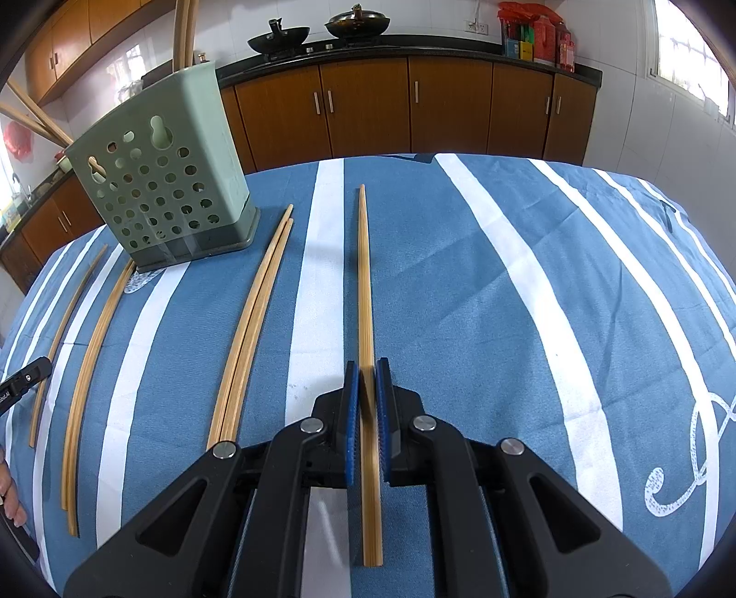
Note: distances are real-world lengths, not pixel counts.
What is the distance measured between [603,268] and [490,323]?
0.123 m

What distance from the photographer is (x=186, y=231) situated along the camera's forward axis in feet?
0.598

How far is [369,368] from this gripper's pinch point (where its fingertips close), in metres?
0.005

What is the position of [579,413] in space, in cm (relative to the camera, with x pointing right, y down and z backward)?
(10.3, 5.6, -10.2)

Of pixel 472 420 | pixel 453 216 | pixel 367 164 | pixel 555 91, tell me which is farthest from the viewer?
pixel 555 91

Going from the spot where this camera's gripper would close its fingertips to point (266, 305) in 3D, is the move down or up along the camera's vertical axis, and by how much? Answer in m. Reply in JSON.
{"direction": "up", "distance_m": 0.033}

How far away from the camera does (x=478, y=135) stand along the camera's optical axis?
117.3cm

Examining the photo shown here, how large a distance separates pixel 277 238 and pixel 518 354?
173mm

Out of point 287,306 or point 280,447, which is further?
point 287,306

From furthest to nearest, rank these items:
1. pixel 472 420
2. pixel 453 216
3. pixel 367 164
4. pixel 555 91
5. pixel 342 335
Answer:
pixel 555 91, pixel 367 164, pixel 453 216, pixel 342 335, pixel 472 420

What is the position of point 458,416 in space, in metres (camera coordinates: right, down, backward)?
(0.040, 0.052, -0.113)

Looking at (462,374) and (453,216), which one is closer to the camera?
(462,374)

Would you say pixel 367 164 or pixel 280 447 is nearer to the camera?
pixel 280 447

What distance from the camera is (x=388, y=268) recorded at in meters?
0.175

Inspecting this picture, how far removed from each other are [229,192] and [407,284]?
139 mm

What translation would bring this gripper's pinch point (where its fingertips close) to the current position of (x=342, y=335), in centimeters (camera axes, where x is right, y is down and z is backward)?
(-1.5, -1.8, -1.7)

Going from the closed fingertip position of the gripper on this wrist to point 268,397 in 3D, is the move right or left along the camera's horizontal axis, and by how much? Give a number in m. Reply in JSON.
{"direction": "left", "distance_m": 0.049}

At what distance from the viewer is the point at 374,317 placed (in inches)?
5.98

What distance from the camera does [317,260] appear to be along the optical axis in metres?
0.185

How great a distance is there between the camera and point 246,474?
6.2cm

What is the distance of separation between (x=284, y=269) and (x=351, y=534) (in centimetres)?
15.7

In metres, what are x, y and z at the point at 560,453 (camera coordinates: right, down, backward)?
(0.087, 0.070, -0.092)

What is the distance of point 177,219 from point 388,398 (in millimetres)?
194

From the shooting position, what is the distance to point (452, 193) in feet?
0.762

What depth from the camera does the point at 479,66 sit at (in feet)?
2.924

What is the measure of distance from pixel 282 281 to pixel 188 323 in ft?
0.229

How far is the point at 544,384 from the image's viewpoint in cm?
11.5
